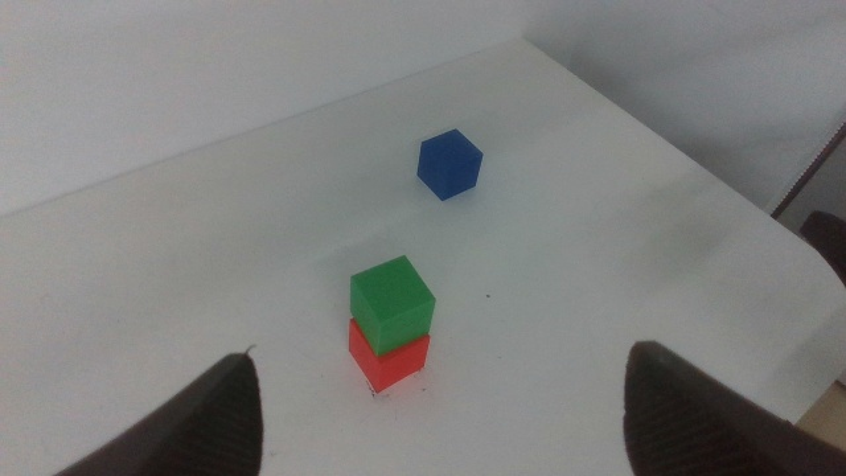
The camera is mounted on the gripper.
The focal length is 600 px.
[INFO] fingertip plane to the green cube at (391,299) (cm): 30.3
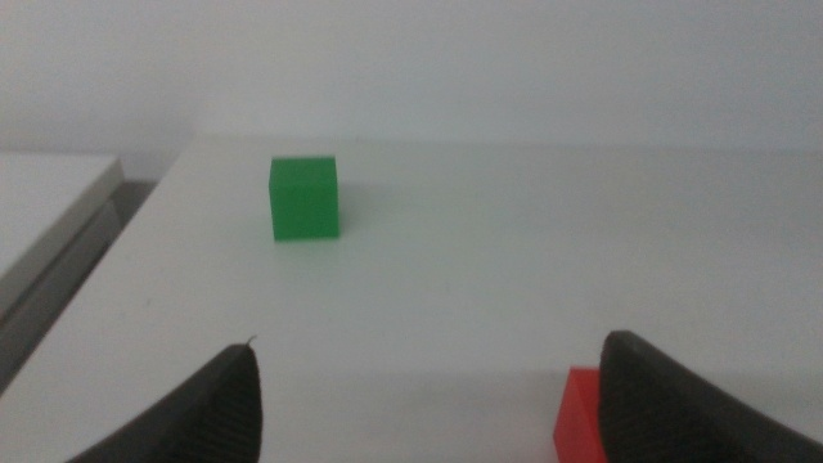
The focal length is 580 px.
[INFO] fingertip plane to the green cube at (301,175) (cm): 32.6
